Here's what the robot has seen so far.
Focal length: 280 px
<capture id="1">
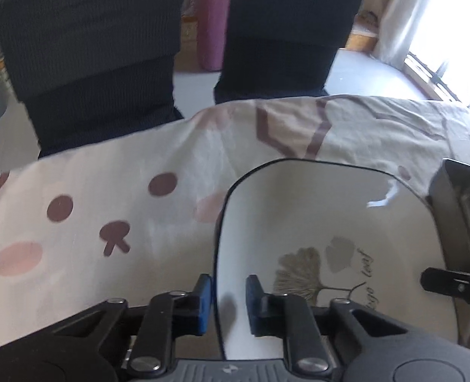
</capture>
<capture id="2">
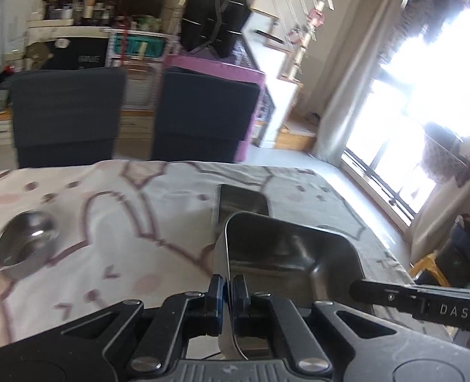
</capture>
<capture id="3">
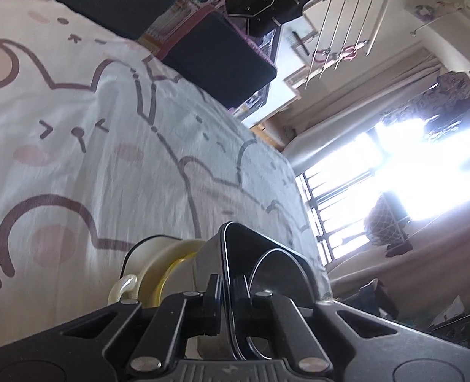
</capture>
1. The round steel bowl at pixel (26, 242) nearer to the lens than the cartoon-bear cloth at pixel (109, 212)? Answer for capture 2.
Yes.
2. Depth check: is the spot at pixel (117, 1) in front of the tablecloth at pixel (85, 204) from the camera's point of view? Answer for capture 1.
No.
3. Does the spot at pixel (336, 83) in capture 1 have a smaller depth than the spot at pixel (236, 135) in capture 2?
No.
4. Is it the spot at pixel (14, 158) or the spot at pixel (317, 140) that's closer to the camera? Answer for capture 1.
spot at pixel (317, 140)
